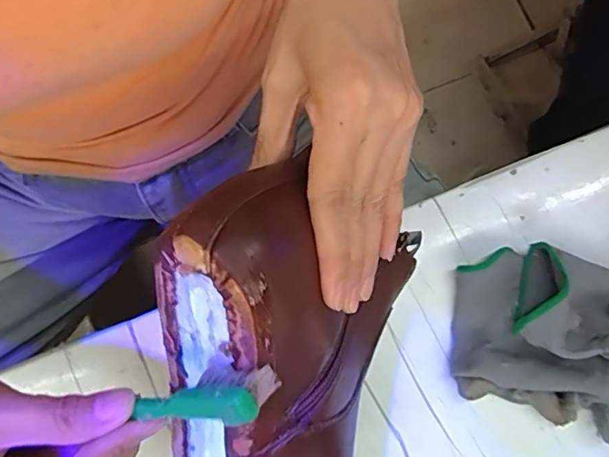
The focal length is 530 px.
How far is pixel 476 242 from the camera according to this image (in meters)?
0.37

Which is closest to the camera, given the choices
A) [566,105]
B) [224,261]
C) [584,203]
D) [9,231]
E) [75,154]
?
[224,261]

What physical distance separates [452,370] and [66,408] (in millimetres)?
232

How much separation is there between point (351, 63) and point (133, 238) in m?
0.39

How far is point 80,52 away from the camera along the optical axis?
202 mm

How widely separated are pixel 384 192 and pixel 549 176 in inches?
7.80

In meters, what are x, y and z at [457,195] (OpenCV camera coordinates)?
(0.111, -0.025, 0.379)

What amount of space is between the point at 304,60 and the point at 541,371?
24.5cm

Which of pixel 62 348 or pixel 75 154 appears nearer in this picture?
pixel 75 154

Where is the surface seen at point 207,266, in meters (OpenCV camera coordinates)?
(-0.034, 0.013, 0.193)

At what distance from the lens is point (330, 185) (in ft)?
0.68

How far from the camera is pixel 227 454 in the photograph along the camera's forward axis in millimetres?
250

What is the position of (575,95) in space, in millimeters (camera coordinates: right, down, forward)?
(349, -170, 660)

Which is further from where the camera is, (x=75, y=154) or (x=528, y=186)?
(x=528, y=186)

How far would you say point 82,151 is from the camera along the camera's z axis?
1.096 ft

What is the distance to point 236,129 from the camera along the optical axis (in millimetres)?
381

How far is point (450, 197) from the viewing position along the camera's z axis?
1.242 ft

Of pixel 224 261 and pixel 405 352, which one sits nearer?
pixel 224 261

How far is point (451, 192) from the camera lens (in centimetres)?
38.0

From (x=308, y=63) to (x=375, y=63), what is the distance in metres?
0.03

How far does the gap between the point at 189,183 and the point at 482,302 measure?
0.23 m

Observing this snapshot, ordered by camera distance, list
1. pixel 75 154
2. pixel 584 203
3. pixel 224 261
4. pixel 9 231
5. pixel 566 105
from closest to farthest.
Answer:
pixel 224 261
pixel 75 154
pixel 584 203
pixel 9 231
pixel 566 105

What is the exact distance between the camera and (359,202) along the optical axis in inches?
8.74
